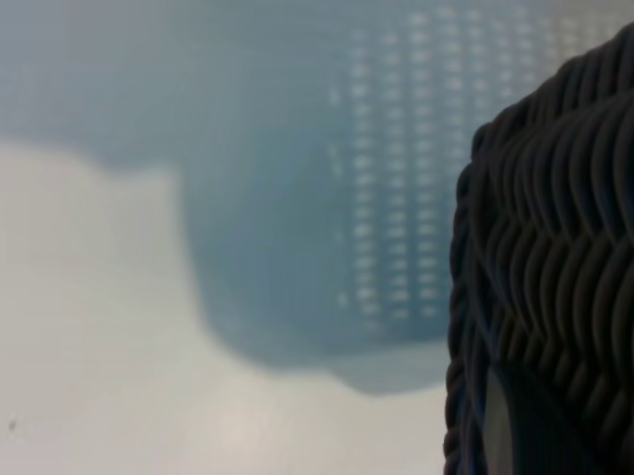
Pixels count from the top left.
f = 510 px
### Is the surface at column 326, row 143 less than 10 cm out from the lens?
no

### Guess how far the surface at column 200, row 203 is from the lens. Measure in cm. Roughly is fine. Number only.
22

### Say how far the surface at column 326, row 143 is from the surface at column 416, row 218. Measure in cm. Roughly is fine. Number only.
6

### Depth estimate for the surface at column 44, row 320, please. Measure in cm. Roughly is fine. Number only.
21

### What's the z-distance of the surface at column 176, row 170 from the camera (cm)? Roughly is fine. Number only.
22

### What's the depth of the surface at column 416, row 218 in this frame (cm)? Roughly is fine. Number only.
26

### the depth at the surface at column 35, row 296 (cm)? Roughly is fine. Number only.
21

### So how far away from us is the surface at column 54, row 409 in this picture (cm)? Roughly is fine. Number only.
21

